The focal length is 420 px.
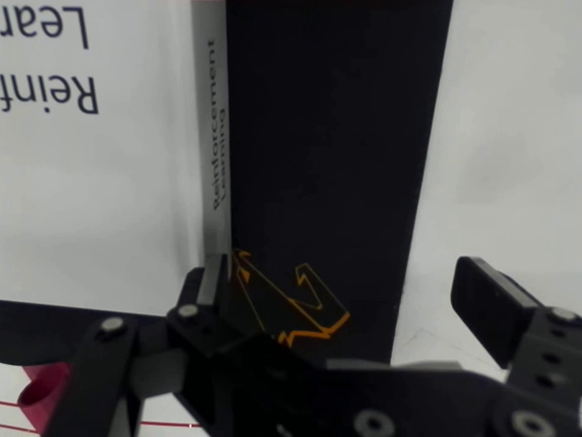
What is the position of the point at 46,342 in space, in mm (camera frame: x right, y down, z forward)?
(-138, 70, 225)

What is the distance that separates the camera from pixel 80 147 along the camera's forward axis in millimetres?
132

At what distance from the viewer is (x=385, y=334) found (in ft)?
0.681

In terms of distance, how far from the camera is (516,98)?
0.157m

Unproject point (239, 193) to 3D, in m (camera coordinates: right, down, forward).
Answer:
(-0.022, -0.011, 0.179)

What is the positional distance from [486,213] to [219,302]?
11.7cm

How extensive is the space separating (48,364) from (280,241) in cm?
16.2

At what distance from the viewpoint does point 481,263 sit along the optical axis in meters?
0.154

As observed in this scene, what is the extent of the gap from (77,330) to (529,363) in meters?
0.212

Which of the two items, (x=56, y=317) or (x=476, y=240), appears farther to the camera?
(x=56, y=317)

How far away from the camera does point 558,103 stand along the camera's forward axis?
0.157m

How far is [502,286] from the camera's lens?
137 millimetres

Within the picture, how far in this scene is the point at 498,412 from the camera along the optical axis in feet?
0.247

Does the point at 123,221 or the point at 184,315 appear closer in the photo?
the point at 184,315

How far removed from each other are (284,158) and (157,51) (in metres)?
0.068

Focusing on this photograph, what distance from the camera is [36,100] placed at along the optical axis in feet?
0.413
